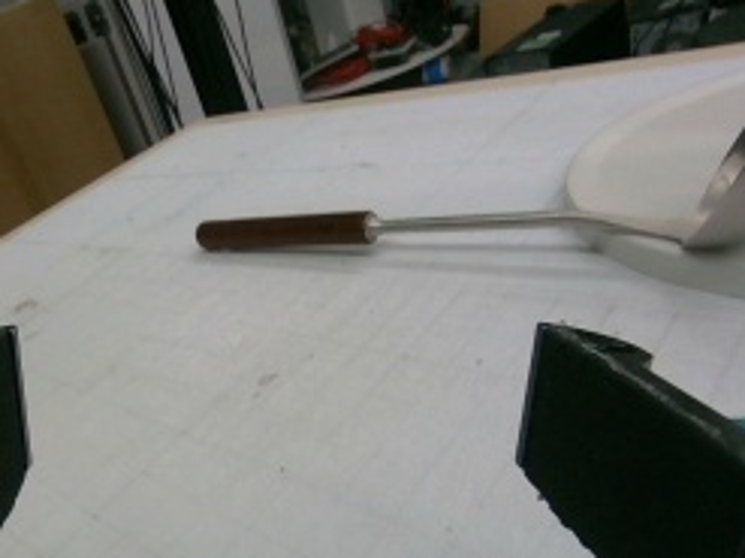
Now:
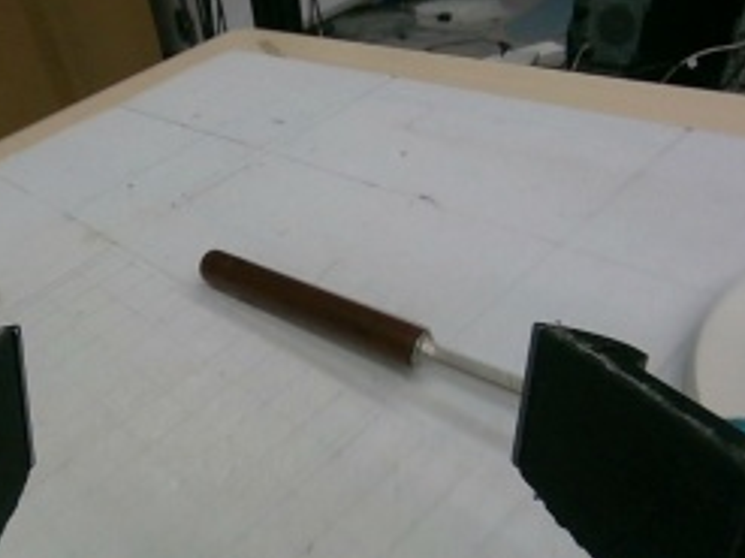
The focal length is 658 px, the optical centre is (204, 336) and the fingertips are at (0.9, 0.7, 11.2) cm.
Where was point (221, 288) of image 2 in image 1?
[215, 247]
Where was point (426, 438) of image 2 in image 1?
[388, 281]
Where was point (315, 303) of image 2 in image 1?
[286, 226]
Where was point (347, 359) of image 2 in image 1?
[319, 258]
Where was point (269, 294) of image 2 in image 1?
[252, 234]
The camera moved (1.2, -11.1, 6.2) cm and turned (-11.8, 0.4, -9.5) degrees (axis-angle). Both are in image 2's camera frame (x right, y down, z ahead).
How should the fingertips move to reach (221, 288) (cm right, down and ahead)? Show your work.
In image 1: (215, 247)
Lens distortion: small
With the camera's turn undone = (215, 247) rotated by (11.8, -0.4, 9.5) degrees = (238, 107)
Parallax in y = 107 − 288 = -181 px
Pixels from centre = 107 − 336 = -229 px
Depth = (focal length × move down − pixels from centre × move ahead) / parallax = (658 × (-11.1) − (-229) × 6.2) / (-181) = (-7303.8 − (-1419.8)) / (-181) = -5884 / (-181) = 32.5 cm
Right of the camera = (x − centre x) × depth / focal length = (221 − 204) × 32.5 / 658 = 0.8 cm
Down from the camera = (y − centre y) × depth / focal length = (288 − 336) × 32.5 / 658 = -2.4 cm
Offset = (right, down, depth) − fingertips = (0.8, -2.4, 32.5) − (0.9, 0.7, 11.2) = (-0.1, -3.1, 21.3) cm
Between the fingers? no
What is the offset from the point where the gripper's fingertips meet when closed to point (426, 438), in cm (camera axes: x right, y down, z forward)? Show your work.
In image 1: (388, 281)
Lens distortion: small
With the camera's turn undone = (388, 281) rotated by (11.8, -0.4, 9.5) degrees = (408, 174)
Parallax in y = 174 − 438 = -264 px
Pixels from centre = 174 − 336 = -162 px
Depth = (focal length × move down − pixels from centre × move ahead) / parallax = (658 × (-11.1) − (-162) × 6.2) / (-264) = (-7303.8 − (-1004.4)) / (-264) = -6299.4 / (-264) = 23.9 cm
Right of the camera = (x − centre x) × depth / focal length = (426 − 204) × 23.9 / 658 = 8.1 cm
Down from the camera = (y − centre y) × depth / focal length = (438 − 336) × 23.9 / 658 = 3.7 cm
Offset = (right, down, depth) − fingertips = (8.1, 3.7, 23.9) − (0.9, 0.7, 11.2) = (7.2, 3.0, 12.7) cm
Between the fingers? no
